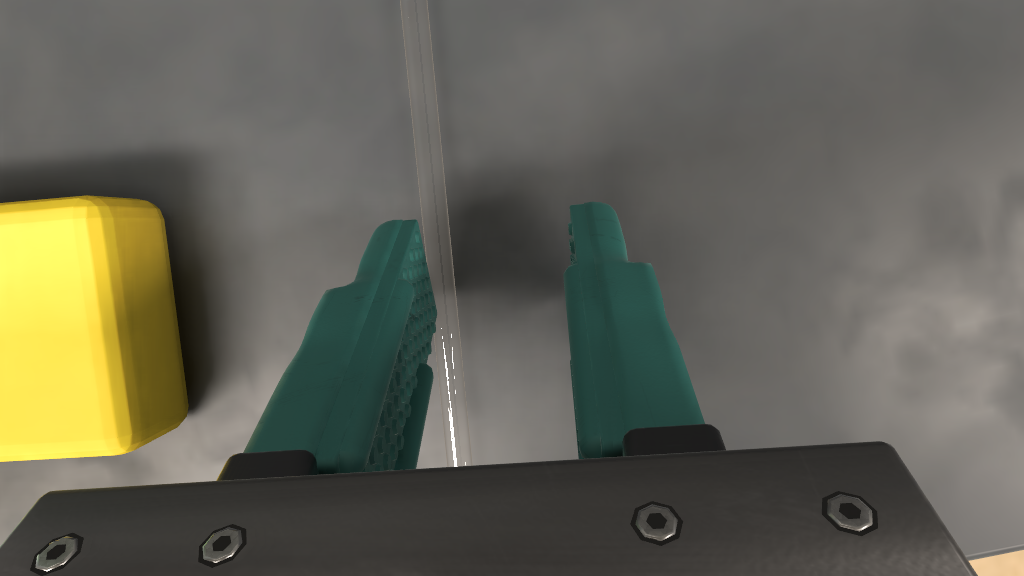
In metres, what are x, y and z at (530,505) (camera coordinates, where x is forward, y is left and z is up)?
(0.063, -0.002, -0.022)

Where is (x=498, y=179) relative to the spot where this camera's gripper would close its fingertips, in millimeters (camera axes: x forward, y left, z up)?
(15, 1, 23)

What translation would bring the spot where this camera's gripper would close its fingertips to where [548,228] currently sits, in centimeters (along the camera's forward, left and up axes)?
(1.5, -1.3, 1.0)

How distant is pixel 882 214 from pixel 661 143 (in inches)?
2.38

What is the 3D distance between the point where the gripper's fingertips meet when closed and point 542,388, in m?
0.041

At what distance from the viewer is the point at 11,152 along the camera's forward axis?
176mm

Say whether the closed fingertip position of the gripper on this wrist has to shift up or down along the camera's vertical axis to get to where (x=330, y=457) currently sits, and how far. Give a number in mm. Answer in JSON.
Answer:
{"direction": "down", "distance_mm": 30}

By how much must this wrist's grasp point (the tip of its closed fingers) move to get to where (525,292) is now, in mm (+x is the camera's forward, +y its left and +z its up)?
(17, -7, -8)

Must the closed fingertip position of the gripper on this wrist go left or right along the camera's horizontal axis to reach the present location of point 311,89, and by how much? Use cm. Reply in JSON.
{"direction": "left", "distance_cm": 5.2}

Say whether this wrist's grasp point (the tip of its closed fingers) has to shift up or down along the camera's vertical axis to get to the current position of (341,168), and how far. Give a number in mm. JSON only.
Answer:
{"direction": "up", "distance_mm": 26}

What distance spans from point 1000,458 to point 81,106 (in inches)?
10.61

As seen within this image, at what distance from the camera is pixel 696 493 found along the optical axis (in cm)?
6.2

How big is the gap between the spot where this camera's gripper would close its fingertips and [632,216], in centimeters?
4.0

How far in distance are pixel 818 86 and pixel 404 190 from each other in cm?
11.2

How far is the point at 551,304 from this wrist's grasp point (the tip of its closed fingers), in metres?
0.025

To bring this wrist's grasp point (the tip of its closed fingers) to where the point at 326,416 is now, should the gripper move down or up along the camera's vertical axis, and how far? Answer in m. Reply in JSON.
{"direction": "down", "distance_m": 0.025}

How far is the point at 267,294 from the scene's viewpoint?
0.175m

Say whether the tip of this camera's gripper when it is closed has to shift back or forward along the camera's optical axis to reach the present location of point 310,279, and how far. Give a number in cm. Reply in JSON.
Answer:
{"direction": "forward", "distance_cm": 2.1}

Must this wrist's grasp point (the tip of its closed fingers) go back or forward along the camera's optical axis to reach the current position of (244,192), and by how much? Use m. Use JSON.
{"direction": "forward", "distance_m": 0.020}

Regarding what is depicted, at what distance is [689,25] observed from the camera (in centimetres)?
16.1
